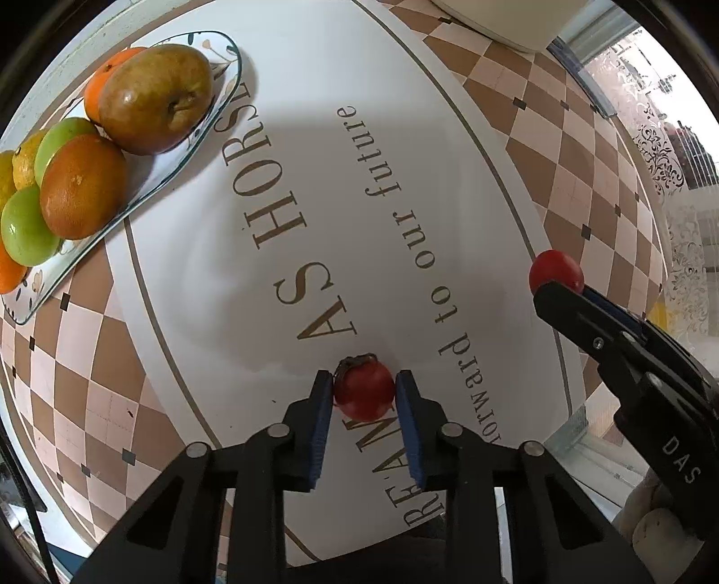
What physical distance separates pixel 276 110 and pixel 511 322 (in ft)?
0.63

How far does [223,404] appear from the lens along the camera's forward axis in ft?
0.41

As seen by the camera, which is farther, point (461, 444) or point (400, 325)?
point (400, 325)

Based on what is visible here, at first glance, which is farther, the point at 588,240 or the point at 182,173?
the point at 588,240

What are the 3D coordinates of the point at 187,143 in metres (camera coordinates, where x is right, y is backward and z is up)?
(-0.094, -0.107, 0.087)

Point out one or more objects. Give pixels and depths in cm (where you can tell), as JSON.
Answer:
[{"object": "small red fruit", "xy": [365, 395], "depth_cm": 11.4}, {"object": "fruit plate", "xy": [227, 68]}, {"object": "table", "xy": [562, 148], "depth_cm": 15.8}]

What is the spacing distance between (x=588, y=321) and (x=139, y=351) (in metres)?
0.22

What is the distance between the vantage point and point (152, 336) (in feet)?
0.39

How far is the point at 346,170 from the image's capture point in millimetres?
134

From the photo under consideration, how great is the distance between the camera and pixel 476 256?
14.5 cm

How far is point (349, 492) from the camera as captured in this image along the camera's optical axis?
13.6 centimetres

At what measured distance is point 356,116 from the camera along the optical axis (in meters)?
0.13

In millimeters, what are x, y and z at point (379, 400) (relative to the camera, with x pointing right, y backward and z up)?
(8, -115, -42)

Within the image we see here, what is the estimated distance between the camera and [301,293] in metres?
0.13

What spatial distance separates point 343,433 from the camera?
0.14 metres

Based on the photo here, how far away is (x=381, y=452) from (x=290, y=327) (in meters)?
0.09

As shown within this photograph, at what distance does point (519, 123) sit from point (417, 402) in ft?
0.69

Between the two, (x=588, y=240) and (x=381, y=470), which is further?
(x=588, y=240)
